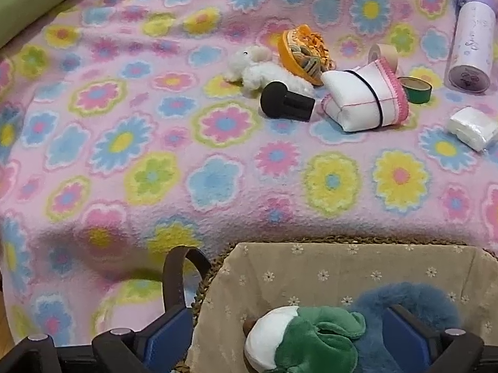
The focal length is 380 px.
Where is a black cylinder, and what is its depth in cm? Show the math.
Position in the image: (287, 99)
Endpoints: (260, 99), (315, 103)
Apparent size = √((315 - 260)² + (103 - 99)²) = 55 px
True size ≈ 5.7 cm
Depth = focal length · true size / apparent size = 380 · 5.7 / 55 = 39.4 cm
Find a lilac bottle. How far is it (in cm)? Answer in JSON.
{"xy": [473, 44], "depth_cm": 45.0}
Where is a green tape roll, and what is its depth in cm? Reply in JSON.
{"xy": [415, 88], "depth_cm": 43.1}
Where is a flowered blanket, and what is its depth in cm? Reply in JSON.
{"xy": [236, 176], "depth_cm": 32.1}
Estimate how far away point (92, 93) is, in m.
0.39
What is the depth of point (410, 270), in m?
0.32
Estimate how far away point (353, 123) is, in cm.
36.5
